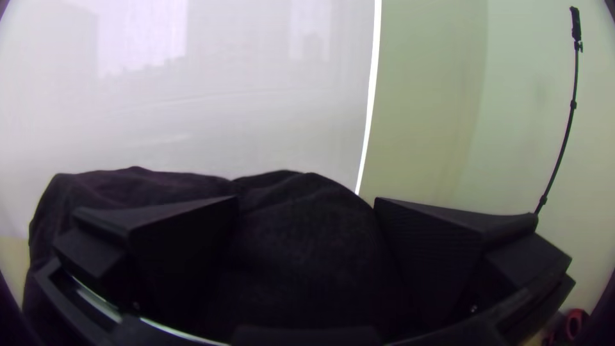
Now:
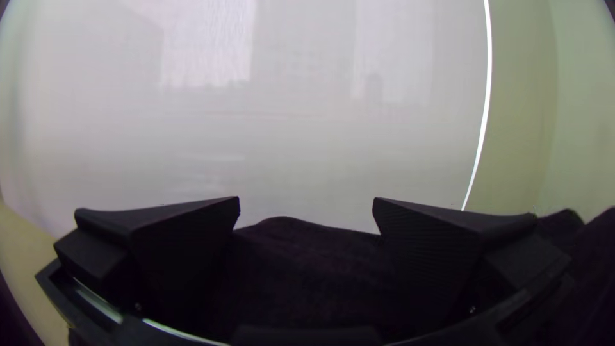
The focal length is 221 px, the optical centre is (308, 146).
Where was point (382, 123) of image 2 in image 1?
[246, 96]
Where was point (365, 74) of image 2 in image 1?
[224, 57]
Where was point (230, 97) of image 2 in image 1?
[124, 99]
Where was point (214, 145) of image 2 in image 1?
[120, 138]
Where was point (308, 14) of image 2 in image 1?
[173, 18]
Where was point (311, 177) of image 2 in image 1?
[192, 150]
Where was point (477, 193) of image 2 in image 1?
[378, 148]
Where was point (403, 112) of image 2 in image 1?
[266, 83]
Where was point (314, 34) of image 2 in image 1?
[178, 34]
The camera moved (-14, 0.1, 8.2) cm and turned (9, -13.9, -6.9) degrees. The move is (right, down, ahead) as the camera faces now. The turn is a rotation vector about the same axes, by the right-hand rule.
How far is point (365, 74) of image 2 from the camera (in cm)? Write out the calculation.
Same point in image 1: (224, 57)
Lens distortion: too large to triangulate
Estimated depth ~ 34.7 cm
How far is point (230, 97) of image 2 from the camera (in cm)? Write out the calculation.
Same point in image 1: (124, 99)
Lens distortion: too large to triangulate
Estimated depth ~ 31.2 cm
